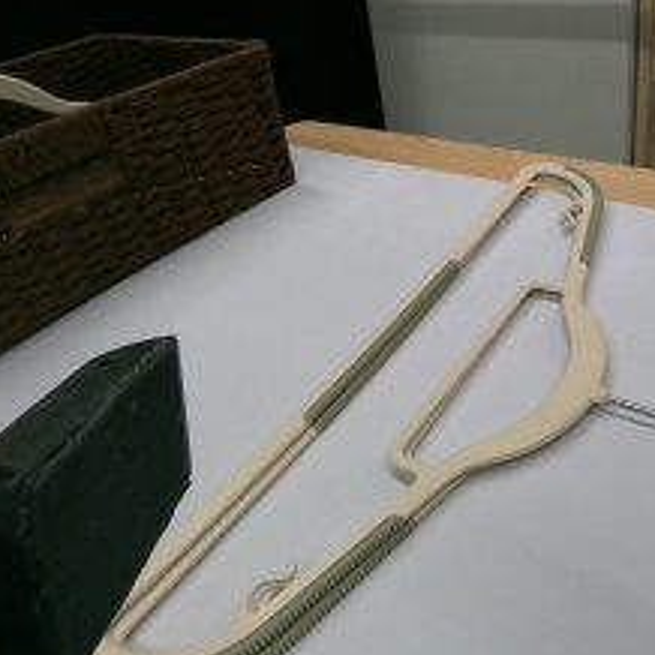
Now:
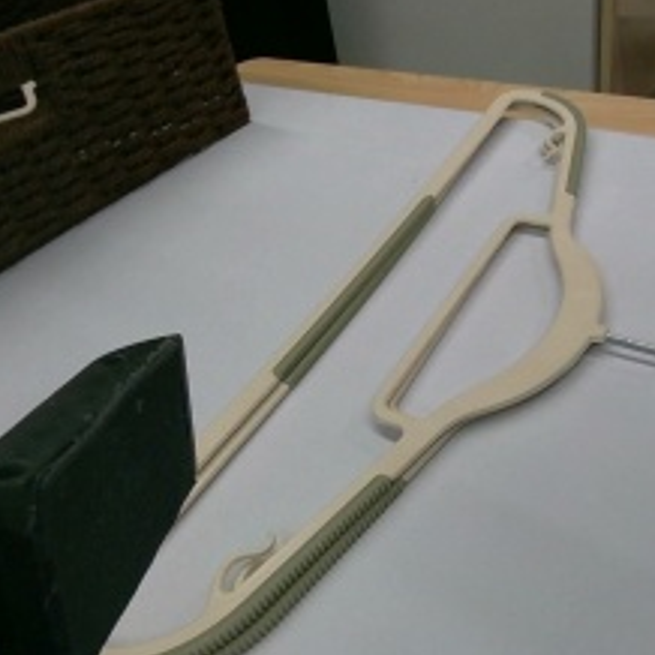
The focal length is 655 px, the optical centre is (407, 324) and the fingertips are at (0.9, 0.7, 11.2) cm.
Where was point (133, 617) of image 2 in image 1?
[165, 629]
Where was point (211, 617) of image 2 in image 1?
[238, 633]
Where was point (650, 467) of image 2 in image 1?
[642, 520]
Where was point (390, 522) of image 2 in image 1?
[400, 558]
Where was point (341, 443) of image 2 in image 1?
[360, 484]
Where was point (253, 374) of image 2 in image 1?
[285, 419]
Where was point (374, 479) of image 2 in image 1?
[387, 518]
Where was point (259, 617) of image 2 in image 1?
[279, 635]
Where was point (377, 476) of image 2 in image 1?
[390, 515]
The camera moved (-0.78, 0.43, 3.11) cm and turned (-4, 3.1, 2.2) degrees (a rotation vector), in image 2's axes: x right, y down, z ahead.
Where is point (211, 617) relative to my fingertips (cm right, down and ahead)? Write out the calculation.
Match in image 1: (238, 633)
Lens distortion: small
Without the rotation = (238, 633) rotated by (4, -3.1, -2.2) degrees = (216, 590)
Disparity in y = 590 - 617 = -27 px
Pixels from centre = 590 - 324 = 266 px
Depth = (focal length * move down - pixels from centre * move ahead) / disparity = (655 * 0.43 - 266 * 3.11) / (-27) = (281.65 - 827.26) / (-27) = -545.61 / (-27) = 20.2 cm
Right of the camera = (x - centre x) * depth / focal length = (211 - 407) * 20.2 / 655 = -6.0 cm
Down from the camera = (y - centre y) * depth / focal length = (617 - 324) * 20.2 / 655 = 9.0 cm
Offset = (right, down, depth) - fingertips = (-6.0, 9.0, 20.2) - (0.9, 0.7, 11.2) = (-6.9, 8.3, 9.0) cm
If I closed now, would that point be between the fingertips? no
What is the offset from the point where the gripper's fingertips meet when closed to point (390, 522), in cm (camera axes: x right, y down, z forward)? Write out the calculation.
Match in image 1: (400, 558)
Lens distortion: small
Without the rotation = (400, 558) rotated by (4, -3.1, -2.2) degrees = (373, 509)
Disparity in x = 373 - 390 = -17 px
Pixels from centre = 373 - 407 = -34 px
Depth = (focal length * move right - pixels from centre * move ahead) / disparity = (655 * (-0.78) - (-34) * 3.11) / (-17) = (-510.9 - (-105.74)) / (-17) = -405.16 / (-17) = 23.8 cm
Right of the camera = (x - centre x) * depth / focal length = (390 - 407) * 23.8 / 655 = -0.6 cm
Down from the camera = (y - centre y) * depth / focal length = (522 - 324) * 23.8 / 655 = 7.2 cm
Offset = (right, down, depth) - fingertips = (-0.6, 7.2, 23.8) - (0.9, 0.7, 11.2) = (-1.5, 6.5, 12.6) cm
If I closed now, would that point be between the fingertips? no
